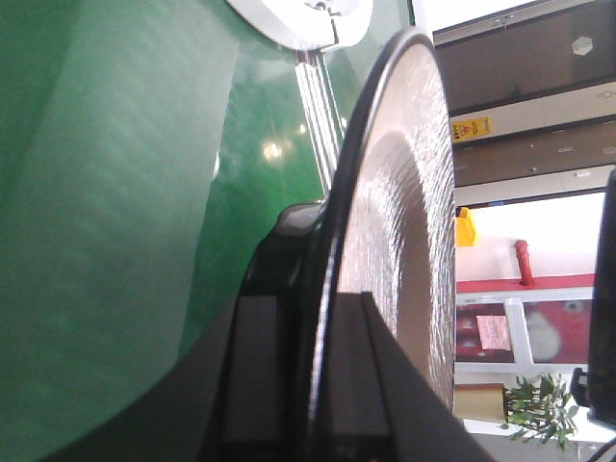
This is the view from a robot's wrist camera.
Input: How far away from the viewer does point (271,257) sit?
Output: Estimated at 5.4 in.
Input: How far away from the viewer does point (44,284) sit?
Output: Estimated at 10.5 in.
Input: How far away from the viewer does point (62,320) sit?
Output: Estimated at 10.8 in.
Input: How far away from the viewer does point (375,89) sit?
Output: Estimated at 5.0 in.
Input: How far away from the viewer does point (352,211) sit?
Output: Estimated at 4.4 in.
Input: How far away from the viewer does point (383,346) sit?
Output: Estimated at 3.7 in.
